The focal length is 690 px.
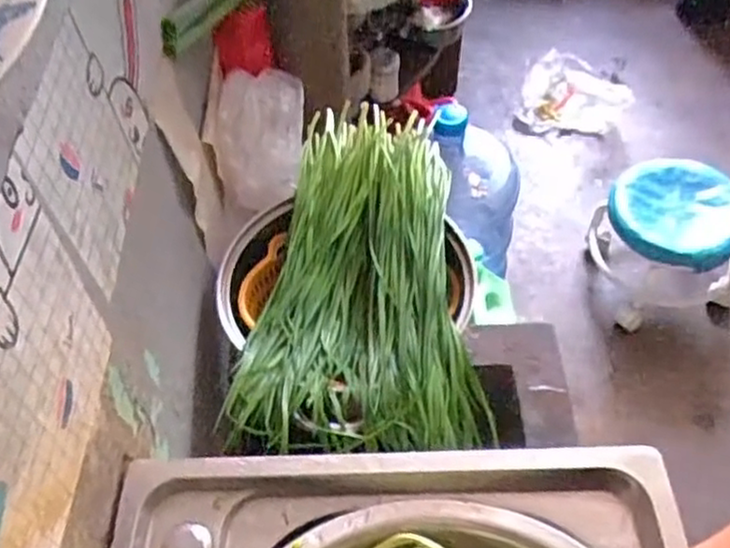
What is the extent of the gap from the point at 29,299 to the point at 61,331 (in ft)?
0.161

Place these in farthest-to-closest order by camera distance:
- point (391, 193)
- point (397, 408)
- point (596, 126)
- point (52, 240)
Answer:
point (596, 126)
point (391, 193)
point (397, 408)
point (52, 240)

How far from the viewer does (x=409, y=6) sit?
1253mm

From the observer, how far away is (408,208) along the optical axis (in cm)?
87.3

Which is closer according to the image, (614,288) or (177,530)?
(177,530)

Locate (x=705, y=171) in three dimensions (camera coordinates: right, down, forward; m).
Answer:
(0.706, -0.213, 1.453)

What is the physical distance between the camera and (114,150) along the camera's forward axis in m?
0.579

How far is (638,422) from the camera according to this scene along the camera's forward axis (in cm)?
134.8

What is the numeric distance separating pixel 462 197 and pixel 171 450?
2.456 ft

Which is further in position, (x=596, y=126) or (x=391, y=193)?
(x=596, y=126)

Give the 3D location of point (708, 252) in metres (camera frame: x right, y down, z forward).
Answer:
(0.644, -0.041, 1.314)

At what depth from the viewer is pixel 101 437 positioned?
0.514 metres

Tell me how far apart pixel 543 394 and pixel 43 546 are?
67.6 centimetres

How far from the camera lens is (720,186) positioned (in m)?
1.395

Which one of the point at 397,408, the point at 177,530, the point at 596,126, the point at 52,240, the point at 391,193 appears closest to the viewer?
the point at 52,240

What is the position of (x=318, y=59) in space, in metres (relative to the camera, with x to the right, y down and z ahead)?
(-0.070, -0.322, 1.035)

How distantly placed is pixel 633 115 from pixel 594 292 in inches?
23.30

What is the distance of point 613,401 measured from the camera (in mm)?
1377

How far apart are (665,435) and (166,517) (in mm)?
1087

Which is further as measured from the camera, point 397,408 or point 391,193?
point 391,193

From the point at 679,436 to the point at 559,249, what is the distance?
46.9 centimetres

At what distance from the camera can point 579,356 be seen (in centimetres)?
144.1

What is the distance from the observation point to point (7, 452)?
1.256 ft
